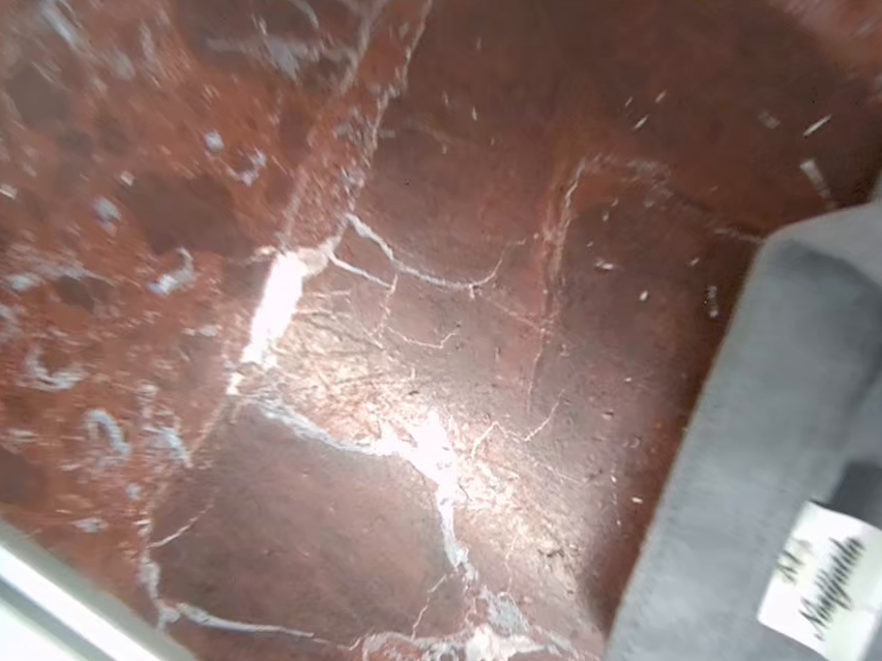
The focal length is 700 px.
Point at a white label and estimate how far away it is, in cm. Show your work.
Pixel: (838, 572)
Edge pixels: (803, 644), (863, 521)
Apparent size = sqrt((863 - 803)**2 + (644 - 521)**2) = 137 px
Actual size ~ 3.2 cm
Depth = focal length * actual size / apparent size = 700 * 3.2 / 137 = 16.4 cm
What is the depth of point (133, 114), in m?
0.191
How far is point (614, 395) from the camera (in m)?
0.197
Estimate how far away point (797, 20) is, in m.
0.170
